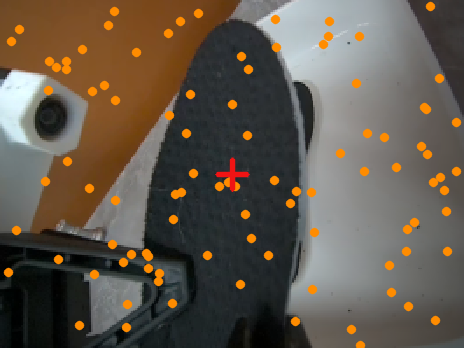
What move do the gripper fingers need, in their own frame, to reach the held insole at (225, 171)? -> 16 mm left / 31 mm up / 38 mm forward.
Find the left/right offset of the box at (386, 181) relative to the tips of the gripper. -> 111 mm right.
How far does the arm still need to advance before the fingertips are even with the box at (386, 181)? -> Around 193 mm.
